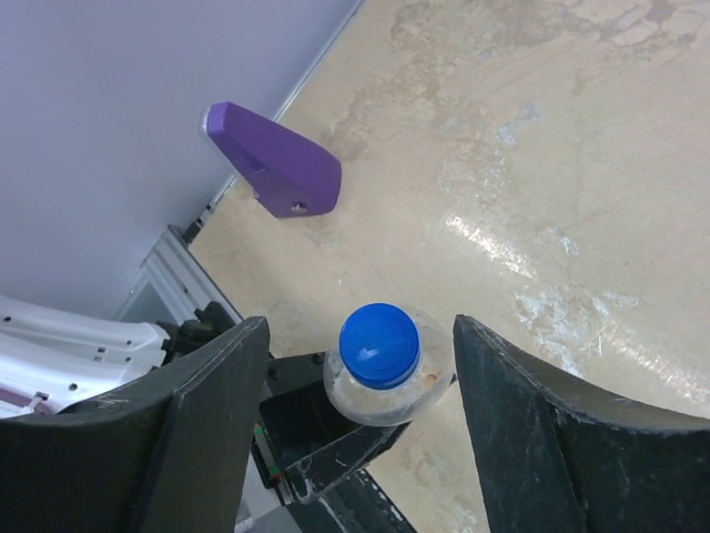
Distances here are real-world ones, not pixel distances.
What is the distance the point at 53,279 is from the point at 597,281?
0.783 meters

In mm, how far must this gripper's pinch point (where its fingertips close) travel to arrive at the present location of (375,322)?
13

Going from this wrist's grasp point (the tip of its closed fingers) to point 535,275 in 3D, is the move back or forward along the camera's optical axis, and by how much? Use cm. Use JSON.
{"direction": "forward", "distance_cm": 32.8}

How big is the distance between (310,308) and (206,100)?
0.376 m

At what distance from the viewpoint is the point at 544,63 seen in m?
0.531

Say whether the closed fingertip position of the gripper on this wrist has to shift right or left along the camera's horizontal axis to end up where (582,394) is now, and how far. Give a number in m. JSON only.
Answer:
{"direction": "right", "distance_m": 0.043}

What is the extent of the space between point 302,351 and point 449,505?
26.1 cm

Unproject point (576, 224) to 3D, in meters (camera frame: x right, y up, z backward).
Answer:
(0.230, 0.052, -0.470)

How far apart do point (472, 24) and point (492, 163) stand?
215 mm

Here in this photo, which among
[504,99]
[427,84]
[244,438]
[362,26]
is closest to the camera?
[244,438]

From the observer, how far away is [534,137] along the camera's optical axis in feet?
1.690

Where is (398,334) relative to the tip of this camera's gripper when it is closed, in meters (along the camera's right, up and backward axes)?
(0.014, -0.004, -0.009)

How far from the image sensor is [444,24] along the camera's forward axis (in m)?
0.615

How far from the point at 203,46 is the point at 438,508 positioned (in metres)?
0.689

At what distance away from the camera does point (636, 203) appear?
0.448 metres

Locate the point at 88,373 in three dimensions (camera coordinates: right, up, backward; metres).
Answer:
(-0.212, -0.077, -0.332)

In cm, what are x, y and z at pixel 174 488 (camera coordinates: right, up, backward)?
(-3.4, -3.9, -7.8)

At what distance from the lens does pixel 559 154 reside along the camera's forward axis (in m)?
0.496

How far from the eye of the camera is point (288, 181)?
0.555m

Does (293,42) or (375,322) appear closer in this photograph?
(375,322)

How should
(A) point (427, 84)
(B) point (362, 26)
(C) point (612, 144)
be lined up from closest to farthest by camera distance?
1. (C) point (612, 144)
2. (A) point (427, 84)
3. (B) point (362, 26)

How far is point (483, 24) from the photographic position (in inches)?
23.02

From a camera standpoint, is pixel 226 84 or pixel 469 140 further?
pixel 226 84

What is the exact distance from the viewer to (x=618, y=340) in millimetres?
427

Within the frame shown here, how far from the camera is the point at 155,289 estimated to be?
76.0 cm

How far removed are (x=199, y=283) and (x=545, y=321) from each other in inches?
20.82

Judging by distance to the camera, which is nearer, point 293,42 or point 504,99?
point 504,99
